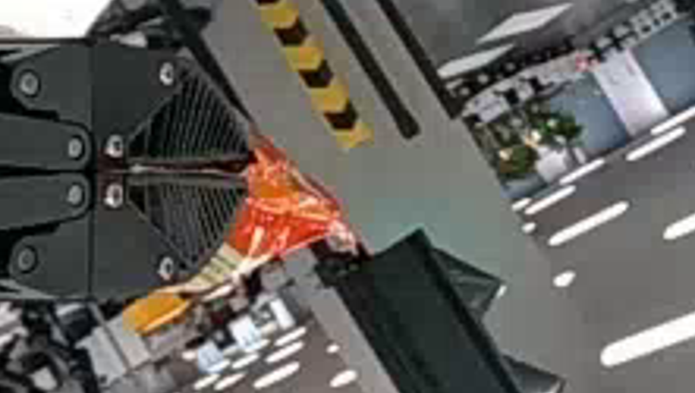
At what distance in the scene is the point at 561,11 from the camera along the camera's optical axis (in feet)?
26.881

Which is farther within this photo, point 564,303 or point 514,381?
point 564,303

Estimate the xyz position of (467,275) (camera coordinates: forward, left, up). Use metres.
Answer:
(1.946, -0.348, -0.226)

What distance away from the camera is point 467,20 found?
5719 mm

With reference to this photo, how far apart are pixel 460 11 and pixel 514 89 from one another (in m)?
4.958

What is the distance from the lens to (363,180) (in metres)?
2.708

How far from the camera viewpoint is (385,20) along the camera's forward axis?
3144 millimetres

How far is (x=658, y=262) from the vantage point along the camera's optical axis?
5629 mm

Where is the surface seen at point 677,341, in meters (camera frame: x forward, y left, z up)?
(3.964, -2.031, -0.900)

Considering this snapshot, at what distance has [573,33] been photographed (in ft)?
38.321

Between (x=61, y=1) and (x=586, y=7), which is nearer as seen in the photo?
(x=61, y=1)

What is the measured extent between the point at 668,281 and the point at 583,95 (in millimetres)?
11507

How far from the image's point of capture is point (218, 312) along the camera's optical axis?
1621.8 cm

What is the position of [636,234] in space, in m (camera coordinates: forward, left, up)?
(6.998, -3.122, -0.414)

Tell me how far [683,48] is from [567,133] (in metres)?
5.693

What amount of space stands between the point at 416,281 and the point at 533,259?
4.589ft

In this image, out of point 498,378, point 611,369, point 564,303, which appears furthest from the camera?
point 611,369

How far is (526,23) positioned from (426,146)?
531.4cm

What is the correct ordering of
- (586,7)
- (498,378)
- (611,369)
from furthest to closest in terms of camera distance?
(586,7) → (611,369) → (498,378)

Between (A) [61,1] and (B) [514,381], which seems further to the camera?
(B) [514,381]

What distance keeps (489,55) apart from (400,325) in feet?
23.760

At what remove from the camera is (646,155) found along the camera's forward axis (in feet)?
37.366

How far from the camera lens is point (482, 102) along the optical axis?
9580 millimetres
